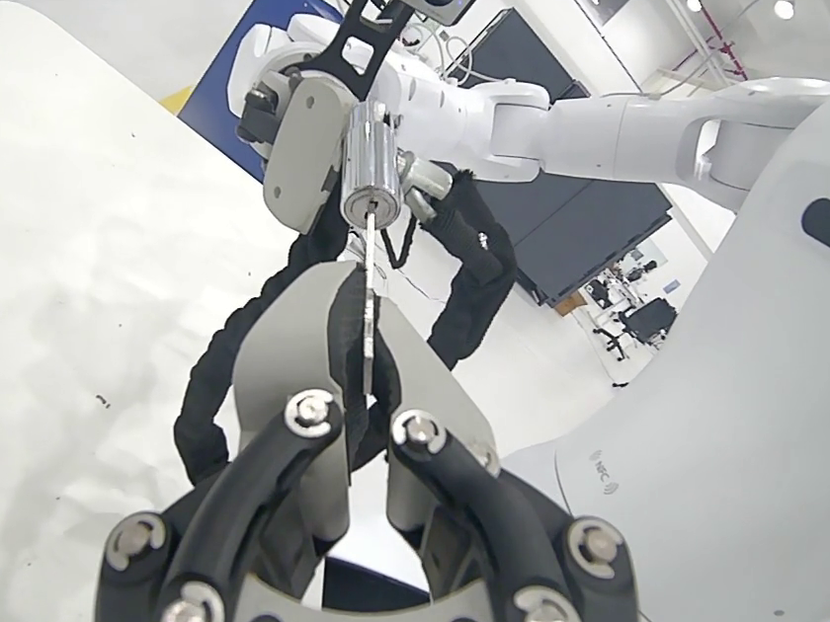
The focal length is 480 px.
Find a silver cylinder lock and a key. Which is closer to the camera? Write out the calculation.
Silver cylinder lock: pixel (368, 169), depth ≈ 14.8 cm
Key: pixel (370, 334), depth ≈ 11.8 cm
Comparison: 11.8 < 14.8
Answer: key
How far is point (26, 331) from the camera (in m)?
0.328
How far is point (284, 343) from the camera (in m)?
0.104
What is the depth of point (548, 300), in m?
4.717
